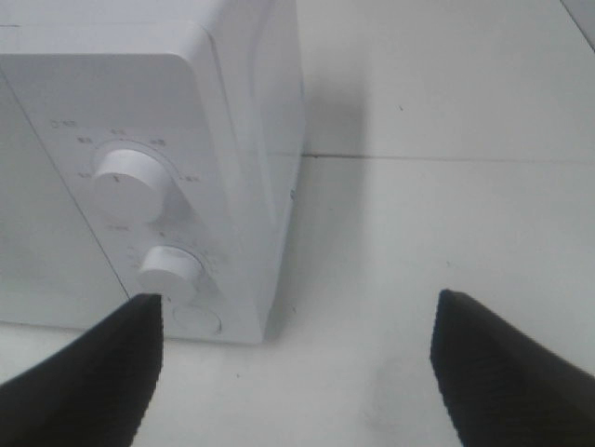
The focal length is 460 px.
proximity winner the surface at 207,88 vs the surface at 84,257	the surface at 207,88
sensor-to-surface at 376,347 distance	373 mm
larger camera distance the surface at 264,40 or the surface at 338,251	the surface at 338,251
the surface at 138,60 compared to the surface at 580,304, nearer	the surface at 138,60
est. distance the surface at 207,88 to the surface at 376,347	251 mm
3D distance between the surface at 84,257 and the surface at 264,40	194 mm
distance between the surface at 138,60 and the surface at 338,251	286 mm
